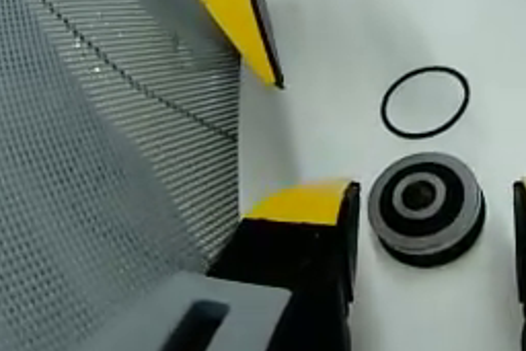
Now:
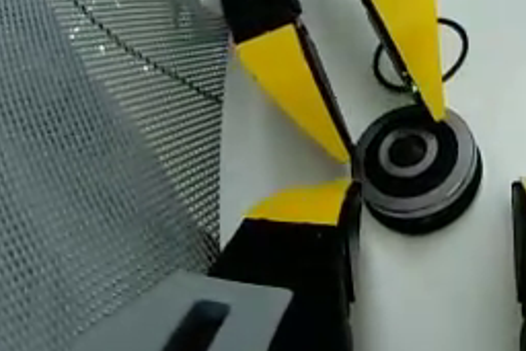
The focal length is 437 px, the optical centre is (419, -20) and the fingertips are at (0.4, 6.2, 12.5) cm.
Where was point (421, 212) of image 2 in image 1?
[431, 250]
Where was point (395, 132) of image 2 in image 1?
[407, 178]
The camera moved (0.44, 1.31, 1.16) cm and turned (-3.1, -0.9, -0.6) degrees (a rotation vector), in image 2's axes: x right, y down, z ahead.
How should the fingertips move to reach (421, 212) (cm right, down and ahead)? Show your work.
Same point in image 1: (431, 250)
Lens distortion: noticeable, but triangulation still works here
With the camera's turn undone = (431, 250) rotated by (3.1, 0.9, 0.6) degrees = (435, 219)
Shift in x = 435 - 421 = 14 px
Pixels from centre = 435 - 419 = 16 px
Depth = (focal length * move right - pixels from centre * move ahead) / shift = (437 * 0.44 - 16 * 1.16) / 14 = (192.28 - 18.56) / 14 = 173.72 / 14 = 12.4 cm
Right of the camera: about 0.1 cm
Down from the camera: about 7.3 cm
Offset = (right, down, depth) - fingertips = (0.1, 7.3, 12.4) - (0.4, 6.2, 12.5) = (-0.3, 1.1, -0.1) cm
Between the fingers? maybe
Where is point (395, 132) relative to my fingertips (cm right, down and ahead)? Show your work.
Same point in image 1: (407, 178)
Lens distortion: too large to triangulate
Depth by eye: about 13.5 cm
Right of the camera: about -0.8 cm
Down from the camera: about 4.9 cm
Offset = (right, down, depth) - fingertips = (-0.8, 4.9, 13.5) - (0.4, 6.2, 12.5) = (-1.2, -1.3, 1.0) cm
Between the fingers? maybe
